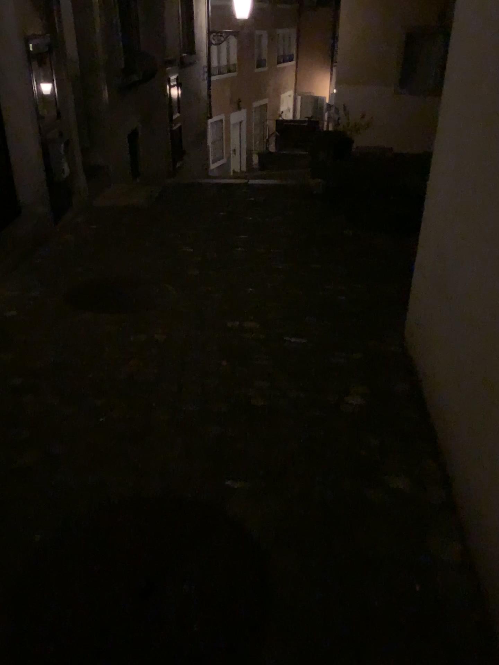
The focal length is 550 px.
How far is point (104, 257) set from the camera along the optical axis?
4.33 m

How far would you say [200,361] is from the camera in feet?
9.04

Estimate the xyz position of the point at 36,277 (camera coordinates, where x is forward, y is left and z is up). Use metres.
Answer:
(3.78, 1.46, 0.33)

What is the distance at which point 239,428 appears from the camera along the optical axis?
2242 mm

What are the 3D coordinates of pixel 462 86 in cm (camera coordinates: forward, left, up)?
(198, -77, 86)

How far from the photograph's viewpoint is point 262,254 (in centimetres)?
455

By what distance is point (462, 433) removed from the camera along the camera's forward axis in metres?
1.78

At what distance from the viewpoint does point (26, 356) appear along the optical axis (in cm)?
272

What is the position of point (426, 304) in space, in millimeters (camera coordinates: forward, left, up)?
(2406, -779, 94)

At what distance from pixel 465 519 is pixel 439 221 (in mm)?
1167

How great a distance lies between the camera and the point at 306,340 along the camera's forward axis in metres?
3.02

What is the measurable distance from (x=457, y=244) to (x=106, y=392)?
158 centimetres

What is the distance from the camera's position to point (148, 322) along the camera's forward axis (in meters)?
3.17

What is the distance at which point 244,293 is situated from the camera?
3668mm
